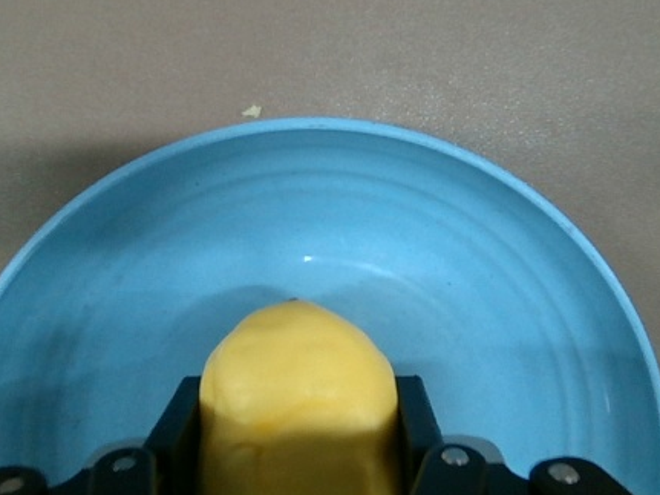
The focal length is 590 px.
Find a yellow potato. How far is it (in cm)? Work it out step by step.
Pixel: (299, 468)
Edges: (202, 429), (395, 429)
Span in pixels = 395 − 202 = 193 px
Actual span ≈ 4.3 cm
Depth = focal length × actual span / span in pixels = 590 × 4.3 / 193 = 13.1 cm
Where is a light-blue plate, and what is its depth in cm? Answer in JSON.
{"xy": [380, 222], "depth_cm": 16.7}
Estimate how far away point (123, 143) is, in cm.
17.2
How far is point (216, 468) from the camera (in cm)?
12.8
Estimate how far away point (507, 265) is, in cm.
16.6
